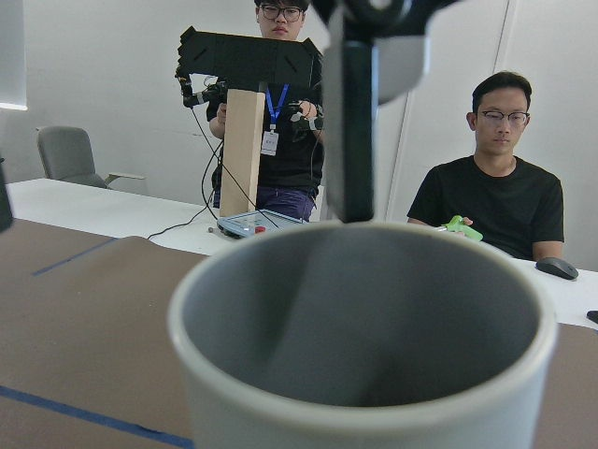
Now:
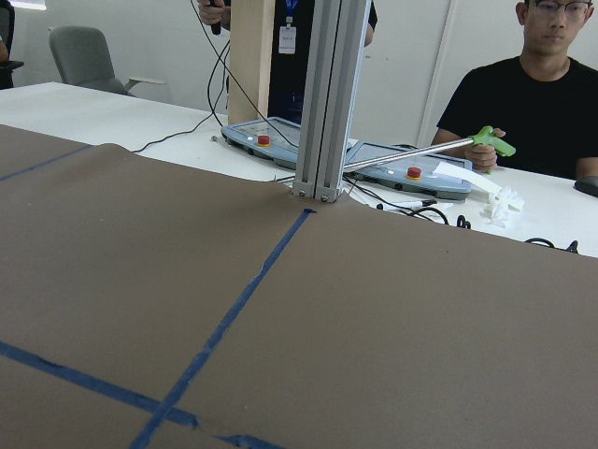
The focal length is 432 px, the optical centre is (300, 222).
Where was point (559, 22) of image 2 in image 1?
[504, 129]
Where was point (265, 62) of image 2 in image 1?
[255, 162]
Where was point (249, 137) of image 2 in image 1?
[246, 228]
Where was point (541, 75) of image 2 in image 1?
[494, 171]
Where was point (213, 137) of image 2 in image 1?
[209, 229]
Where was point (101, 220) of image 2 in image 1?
[149, 305]
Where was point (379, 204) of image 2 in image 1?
hidden
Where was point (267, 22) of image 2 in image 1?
[258, 129]
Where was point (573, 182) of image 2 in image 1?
[534, 263]
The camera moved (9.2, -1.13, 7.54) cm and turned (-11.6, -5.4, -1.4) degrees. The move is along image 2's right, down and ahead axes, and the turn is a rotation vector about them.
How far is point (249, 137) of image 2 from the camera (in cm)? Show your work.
Match in image 1: (246, 228)
Lens distortion: small
With the camera's turn undone = (246, 228) rotated by (11.6, 5.4, 1.4) degrees = (287, 139)
Shift in x = 287 - 249 = 38 px
Pixels from centre = 287 - 300 = -13 px
Depth = (focal length * move right - pixels from centre * move ahead) / shift = (432 * 9.2 - (-13) * 7.54) / 38 = (3974.4 - (-98.02)) / 38 = 4072.42 / 38 = 107.2 cm
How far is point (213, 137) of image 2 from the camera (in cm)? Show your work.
Match in image 1: (209, 229)
Lens distortion: small
With the camera's turn undone = (209, 229) rotated by (11.6, 5.4, 1.4) degrees = (251, 139)
Shift in x = 251 - 213 = 38 px
Pixels from centre = 251 - 300 = -49 px
Depth = (focal length * move right - pixels from centre * move ahead) / shift = (432 * 9.2 - (-49) * 7.54) / 38 = (3974.4 - (-369.46)) / 38 = 4343.86 / 38 = 114.3 cm
